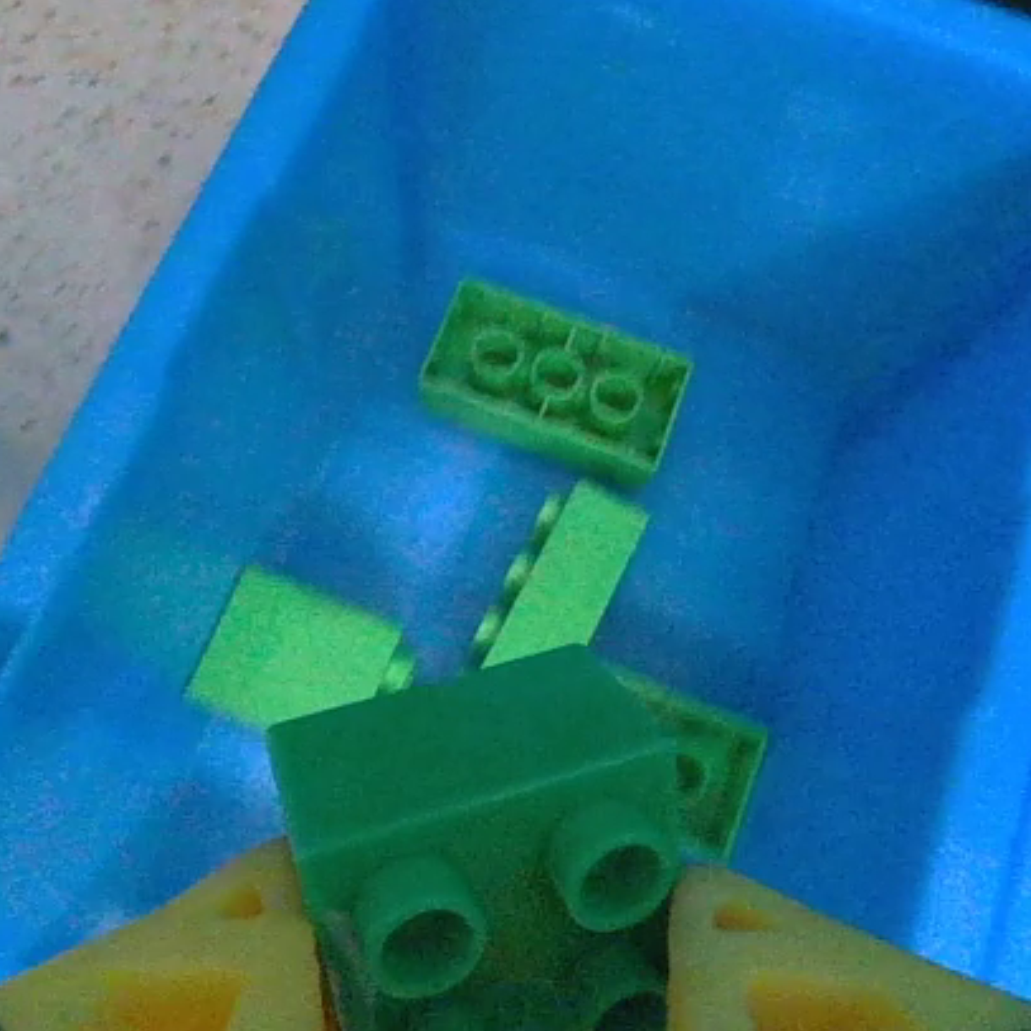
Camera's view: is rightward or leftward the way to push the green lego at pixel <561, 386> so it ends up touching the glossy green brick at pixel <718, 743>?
rightward

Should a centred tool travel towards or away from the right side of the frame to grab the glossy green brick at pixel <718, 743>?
towards

